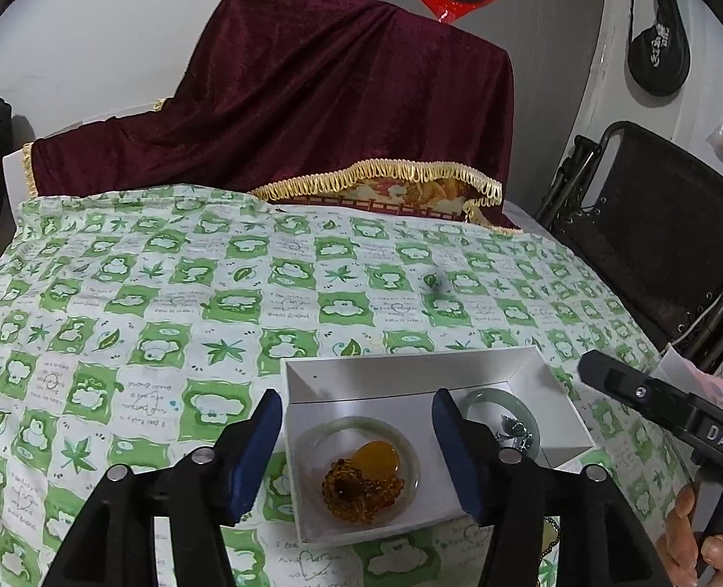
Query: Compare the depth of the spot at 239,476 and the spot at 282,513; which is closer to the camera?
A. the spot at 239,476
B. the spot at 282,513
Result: A.
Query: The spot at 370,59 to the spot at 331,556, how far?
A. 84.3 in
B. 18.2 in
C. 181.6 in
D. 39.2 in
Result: B.
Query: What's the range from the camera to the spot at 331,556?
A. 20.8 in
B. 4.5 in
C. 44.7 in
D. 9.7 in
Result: B.
